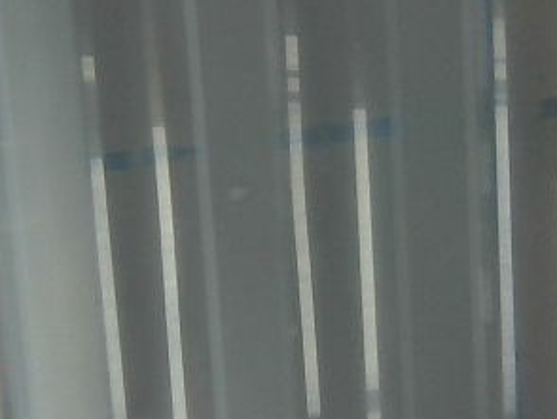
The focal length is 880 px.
> From this vantage point, how far off is pixel column 235, row 217?
466 mm
> please estimate depth for pixel column 438, row 353
476 mm
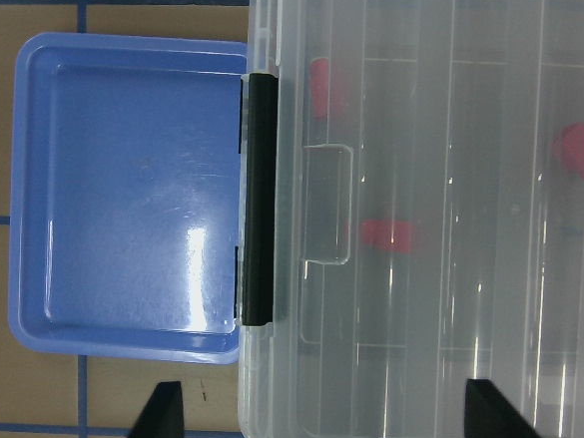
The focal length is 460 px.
> From this vantage point, how far off is pixel column 214, row 365?
506 mm
> please estimate depth for pixel column 30, row 29
494 mm
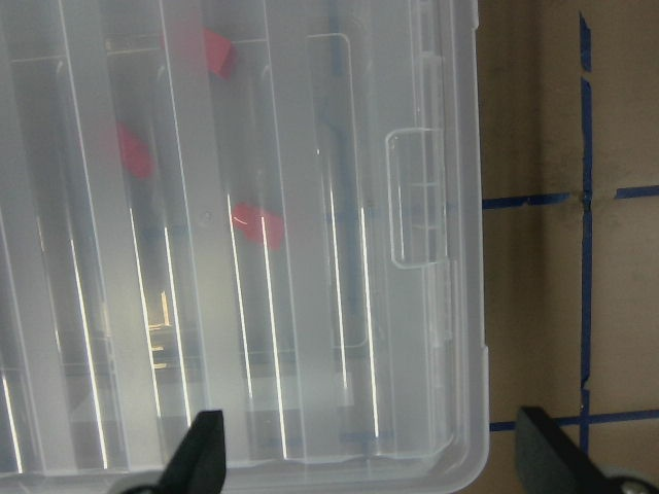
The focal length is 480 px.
> From this vantage point, how far off is pixel column 545, row 130?
461 mm
> please estimate depth for pixel column 491, row 256
480 mm
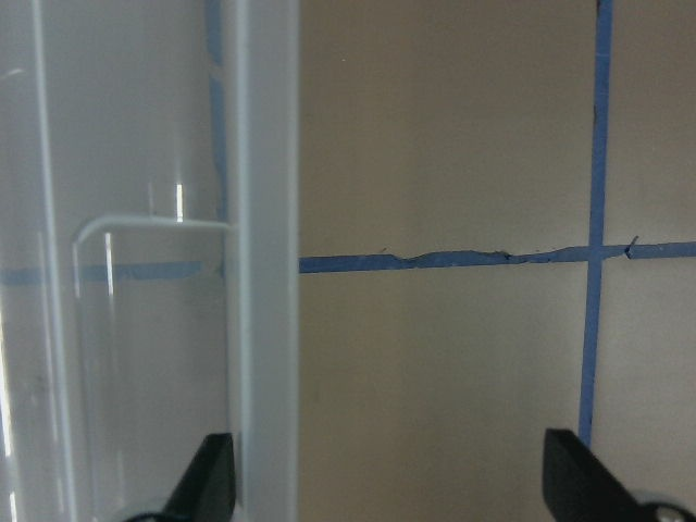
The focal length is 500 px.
> From this vantage point, how far off is pixel column 580, row 33?
310 mm
> please estimate depth for pixel column 115, row 56
283 mm
